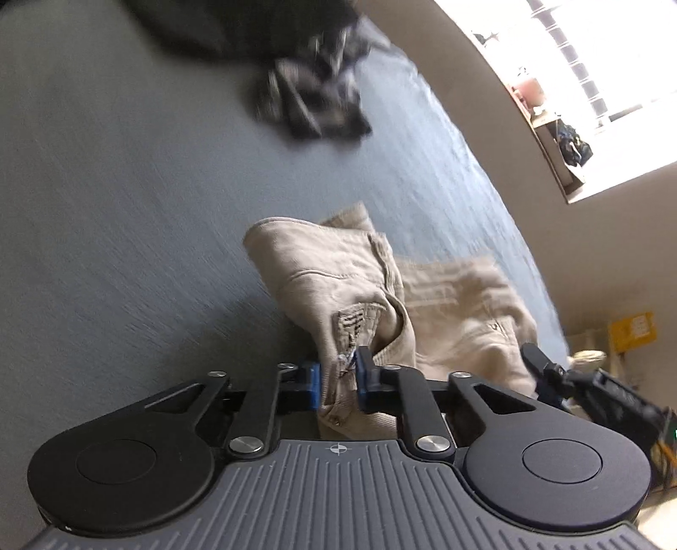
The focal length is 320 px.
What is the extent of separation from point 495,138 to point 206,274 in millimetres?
1326

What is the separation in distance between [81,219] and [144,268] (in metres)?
0.054

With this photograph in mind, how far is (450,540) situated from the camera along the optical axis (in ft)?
0.126

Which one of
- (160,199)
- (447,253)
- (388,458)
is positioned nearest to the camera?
(388,458)

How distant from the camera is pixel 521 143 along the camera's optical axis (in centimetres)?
107.0

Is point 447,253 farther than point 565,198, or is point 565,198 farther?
point 565,198

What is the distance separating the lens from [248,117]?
0.251m

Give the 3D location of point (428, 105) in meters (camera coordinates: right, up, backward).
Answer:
(0.181, 0.348, -0.545)

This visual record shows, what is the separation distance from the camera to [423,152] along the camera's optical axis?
449mm

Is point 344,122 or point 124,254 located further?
point 344,122

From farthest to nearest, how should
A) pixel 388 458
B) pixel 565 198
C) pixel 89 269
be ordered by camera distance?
pixel 565 198
pixel 89 269
pixel 388 458

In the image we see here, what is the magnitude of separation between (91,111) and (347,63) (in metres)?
0.304

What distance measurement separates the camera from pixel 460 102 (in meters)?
1.099

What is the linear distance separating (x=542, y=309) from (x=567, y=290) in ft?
2.761

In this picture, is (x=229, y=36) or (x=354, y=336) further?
(x=229, y=36)

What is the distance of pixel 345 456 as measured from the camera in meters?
0.062

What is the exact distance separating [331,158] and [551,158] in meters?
1.254

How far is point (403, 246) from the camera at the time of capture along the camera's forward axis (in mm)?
339

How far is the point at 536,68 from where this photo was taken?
1156 mm

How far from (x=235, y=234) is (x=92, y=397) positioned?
0.476ft

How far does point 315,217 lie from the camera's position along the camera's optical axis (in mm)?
268

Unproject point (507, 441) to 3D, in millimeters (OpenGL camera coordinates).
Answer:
(40, -38, -60)

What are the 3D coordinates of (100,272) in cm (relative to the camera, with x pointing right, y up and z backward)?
(-13.7, 0.6, -14.8)
